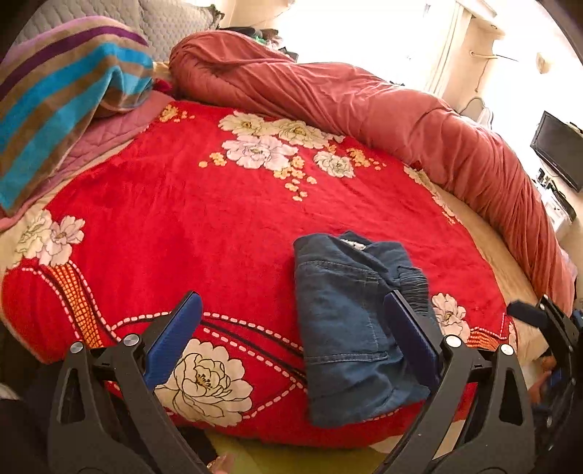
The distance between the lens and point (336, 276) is two hundred thirteen millimetres.
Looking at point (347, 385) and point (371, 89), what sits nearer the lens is point (347, 385).
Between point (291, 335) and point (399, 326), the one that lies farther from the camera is point (291, 335).
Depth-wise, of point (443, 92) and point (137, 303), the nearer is point (137, 303).
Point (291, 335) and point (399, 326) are one hundred thirty-four millimetres apart.
